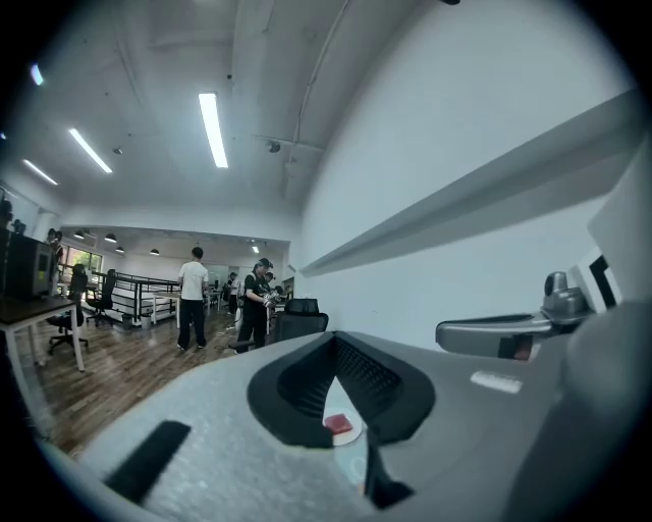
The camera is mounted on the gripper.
Input: So is pixel column 418, row 302 further from the camera than 40 cm, would you say? Write 1 for yes and 0 for no.
Output: 1
Input: Need depth of pixel column 382, row 265 from the camera. (Unit: centimetres) Leave out the unit.
Output: 100.0
Input: How far off is pixel column 345, row 187 from whoever took this picture? (Unit: centimetres) Leave out the unit.
Output: 125.1
Input: What's the camera-distance offset of pixel column 372, row 135 beyond pixel column 428, row 225? (Unit: centimetres) Leave out the unit.
Output: 20.4
Input: How far away from the viewer does pixel column 336, row 119 sit? (Unit: centimetres) Leave out the unit.
Output: 153.1
Input: Compute the depth of pixel column 467, row 240 in camera coordinates. (Unit: centimetres) Leave out the unit.
Output: 49.2
